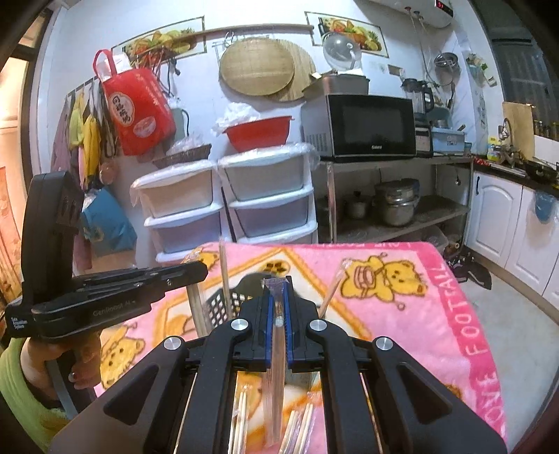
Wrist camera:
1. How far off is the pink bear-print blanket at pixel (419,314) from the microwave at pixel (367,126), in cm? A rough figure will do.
About 71cm apart.
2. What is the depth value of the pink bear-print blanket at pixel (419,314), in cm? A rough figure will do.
It's roughly 33cm from the lens.
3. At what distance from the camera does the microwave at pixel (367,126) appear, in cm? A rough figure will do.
It's 73cm away.
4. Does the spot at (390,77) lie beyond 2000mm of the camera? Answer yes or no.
no
